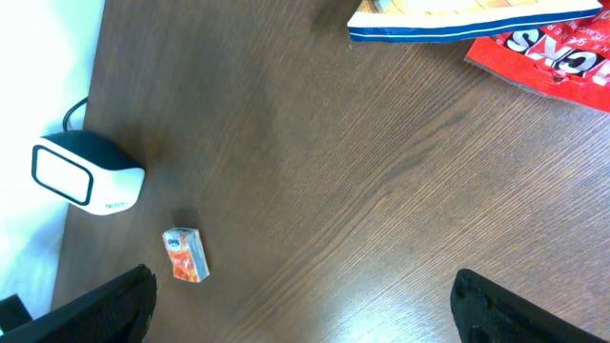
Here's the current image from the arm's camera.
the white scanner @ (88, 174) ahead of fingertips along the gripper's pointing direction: 29.4 centimeters
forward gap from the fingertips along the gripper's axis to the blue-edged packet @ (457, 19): 15.1 centimeters
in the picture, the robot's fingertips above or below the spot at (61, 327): above
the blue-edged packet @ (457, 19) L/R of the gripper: right
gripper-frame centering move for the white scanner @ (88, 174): 28.6 centimeters to the left, then 10.3 centimeters down
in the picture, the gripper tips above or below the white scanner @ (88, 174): below
